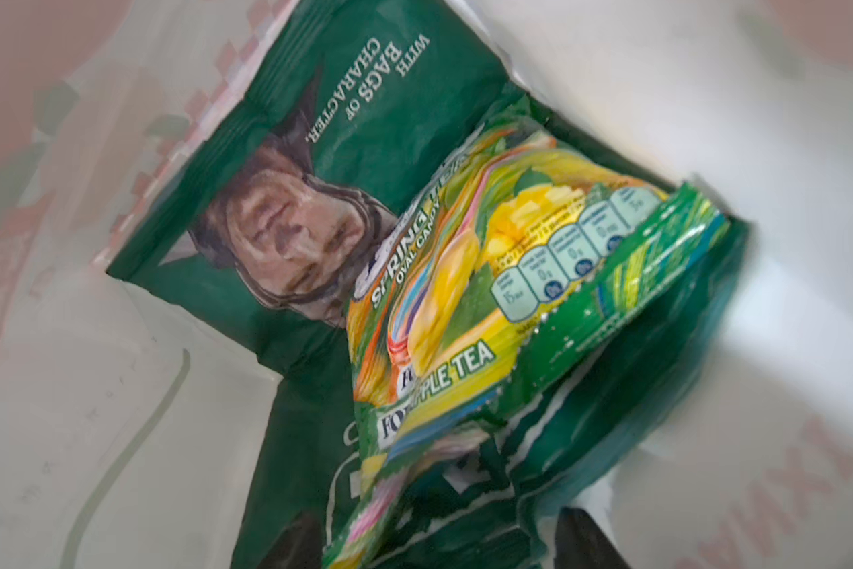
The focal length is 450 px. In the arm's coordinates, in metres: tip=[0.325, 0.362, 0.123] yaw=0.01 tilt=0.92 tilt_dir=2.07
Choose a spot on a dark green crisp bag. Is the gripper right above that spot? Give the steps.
Dark green crisp bag: pixel (338, 109)
Spot straight below the gripper: (517, 505)
Offset right in the picture ≈ -0.068 m
Offset up in the picture ≈ 0.145 m
Picture right, in the arm's axes = (cos(yaw), sin(yaw)) = (cos(0.01), sin(0.01)) = (1.000, 0.010)
Picture up, in the arm's axes = (-sin(yaw), cos(yaw)) = (-0.010, 1.000)
Move = offset right × picture right + offset up × picture up = -0.068 × (1.000, 0.010) + 0.145 × (-0.010, 1.000) = (-0.069, 0.144) m
Target = tip + move = (0.325, 0.362) + (-0.069, 0.144) = (0.256, 0.506) m
Distance to move = √((-0.069)² + 0.144²) = 0.160 m
Lined up (within 0.02 m)? 0.160 ≥ 0.02, so no
